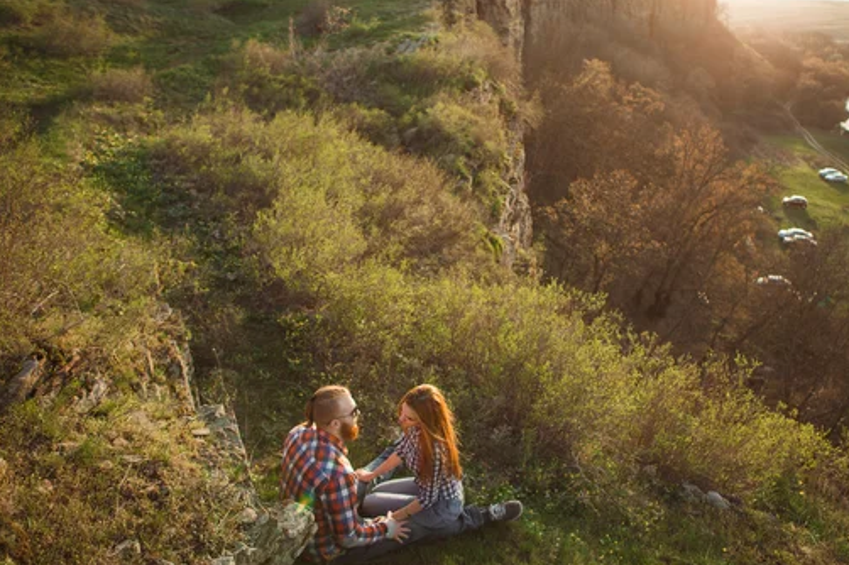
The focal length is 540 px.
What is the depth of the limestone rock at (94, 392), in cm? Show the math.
Edges: (106, 379), (81, 412)
True size ≈ 30.4 cm
Apparent size = sqrt((106 - 81)^2 + (412 - 379)^2) = 41 px
Depth = focal length * true size / apparent size = 540 * 30.4 / 41 = 400.4 cm
